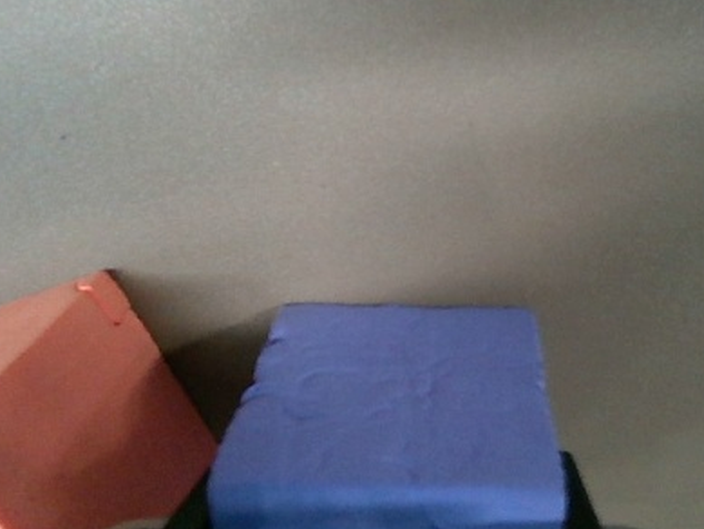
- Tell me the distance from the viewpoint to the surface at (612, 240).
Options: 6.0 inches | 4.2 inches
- 6.0 inches
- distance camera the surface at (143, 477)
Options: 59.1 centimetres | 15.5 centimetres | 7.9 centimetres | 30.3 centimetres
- 15.5 centimetres
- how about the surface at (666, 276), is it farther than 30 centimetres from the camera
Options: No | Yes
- No
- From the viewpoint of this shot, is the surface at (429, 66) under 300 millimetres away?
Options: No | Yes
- Yes
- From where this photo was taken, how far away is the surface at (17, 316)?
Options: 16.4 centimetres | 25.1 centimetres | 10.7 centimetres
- 16.4 centimetres
